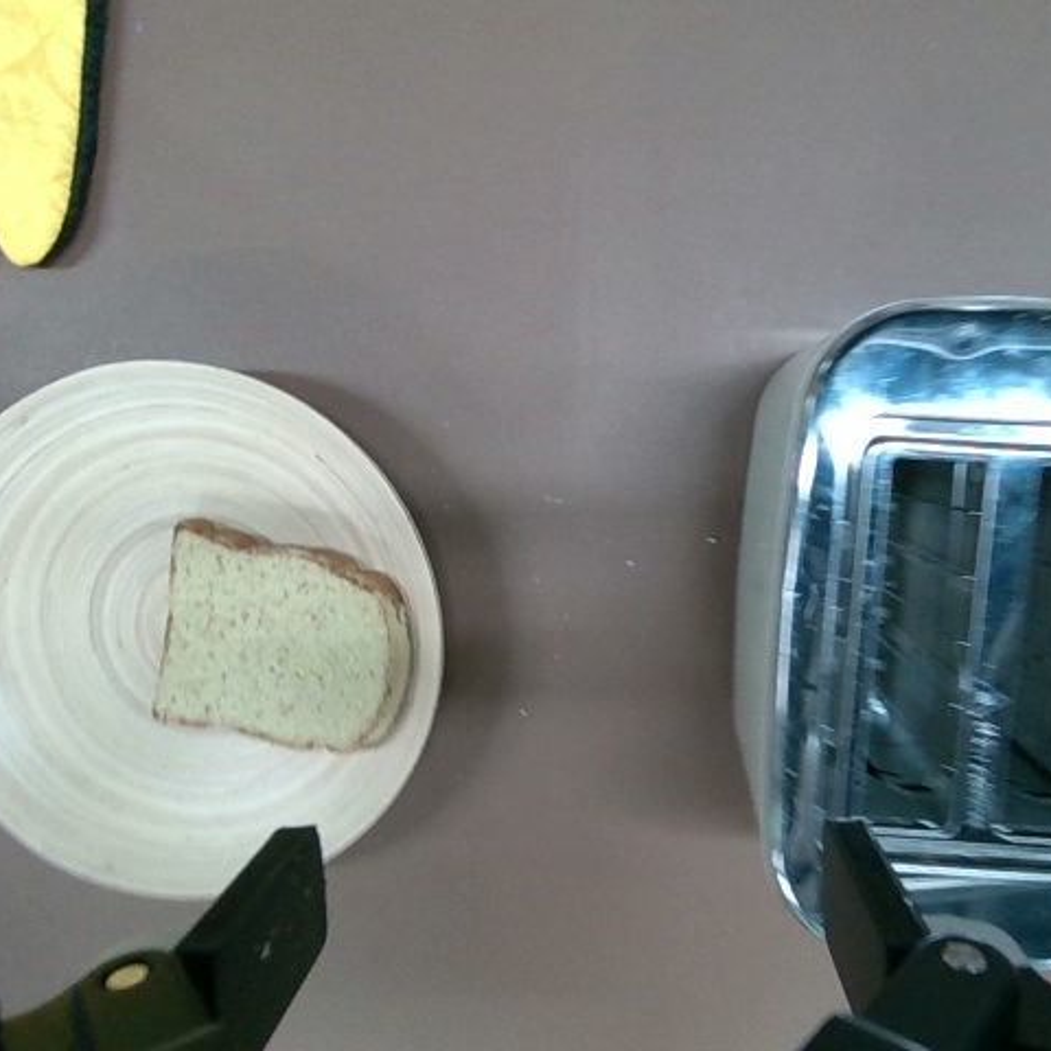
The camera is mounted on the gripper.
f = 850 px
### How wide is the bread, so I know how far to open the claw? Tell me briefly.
The breadth of the bread is about 14.4 centimeters.

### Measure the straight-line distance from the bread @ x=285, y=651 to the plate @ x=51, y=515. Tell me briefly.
The distance of the bread @ x=285, y=651 from the plate @ x=51, y=515 is about 16.2 centimeters.

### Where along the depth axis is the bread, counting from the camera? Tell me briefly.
From the lens, the bread is about 46.7 centimeters away.

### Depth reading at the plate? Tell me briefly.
The range from the camera to the plate is 48.3 centimeters.

